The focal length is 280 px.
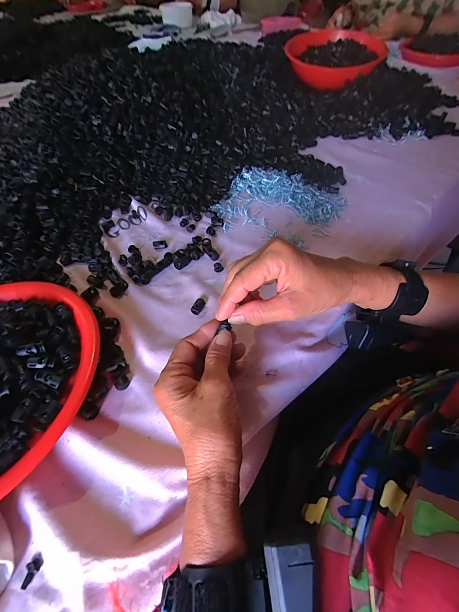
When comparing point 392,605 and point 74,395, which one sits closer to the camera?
point 392,605

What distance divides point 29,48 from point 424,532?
4.749 feet

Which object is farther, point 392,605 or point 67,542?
point 67,542

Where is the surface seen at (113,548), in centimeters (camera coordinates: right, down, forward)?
(-9.0, 18.7, 21.3)

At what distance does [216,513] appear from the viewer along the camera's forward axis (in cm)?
18.1

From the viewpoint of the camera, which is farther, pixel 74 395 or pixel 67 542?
pixel 74 395

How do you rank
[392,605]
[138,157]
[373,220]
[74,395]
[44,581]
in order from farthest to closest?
[138,157]
[373,220]
[74,395]
[44,581]
[392,605]

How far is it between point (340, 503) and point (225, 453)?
9.9cm

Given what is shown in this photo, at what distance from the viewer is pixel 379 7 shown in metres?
1.021

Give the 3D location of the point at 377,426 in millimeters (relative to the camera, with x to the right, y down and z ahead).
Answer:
(127, 103, 238)

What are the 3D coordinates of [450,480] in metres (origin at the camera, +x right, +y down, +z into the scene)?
(0.131, 0.104, 0.164)

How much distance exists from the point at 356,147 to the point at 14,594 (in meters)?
0.779

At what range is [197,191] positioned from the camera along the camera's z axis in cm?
48.5

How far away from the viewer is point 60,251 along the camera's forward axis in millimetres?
409

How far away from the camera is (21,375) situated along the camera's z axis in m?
0.272

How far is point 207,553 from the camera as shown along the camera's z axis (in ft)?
0.566

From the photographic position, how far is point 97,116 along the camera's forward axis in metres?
0.490

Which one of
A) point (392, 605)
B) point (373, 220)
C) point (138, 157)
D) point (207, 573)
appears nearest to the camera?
point (392, 605)

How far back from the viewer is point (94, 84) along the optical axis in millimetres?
490

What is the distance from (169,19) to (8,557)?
5.739ft

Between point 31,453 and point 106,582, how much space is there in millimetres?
116

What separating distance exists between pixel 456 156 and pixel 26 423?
2.589ft

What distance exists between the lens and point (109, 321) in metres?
0.336
